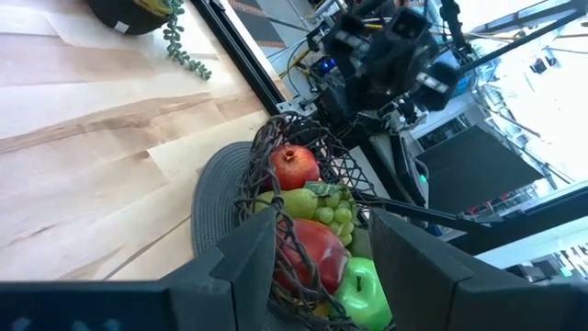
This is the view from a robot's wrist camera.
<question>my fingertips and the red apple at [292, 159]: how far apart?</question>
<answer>~34.0cm</answer>
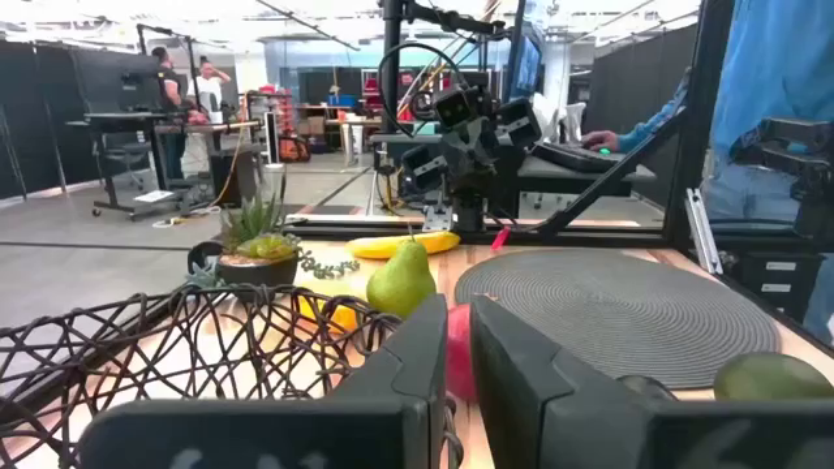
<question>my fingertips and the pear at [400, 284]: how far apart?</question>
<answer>~37.9cm</answer>
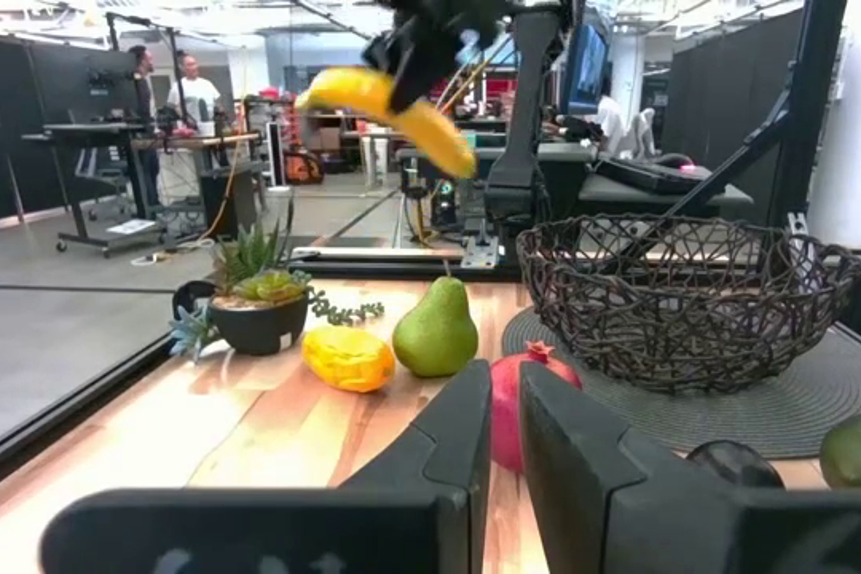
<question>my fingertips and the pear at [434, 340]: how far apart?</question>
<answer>~37.5cm</answer>
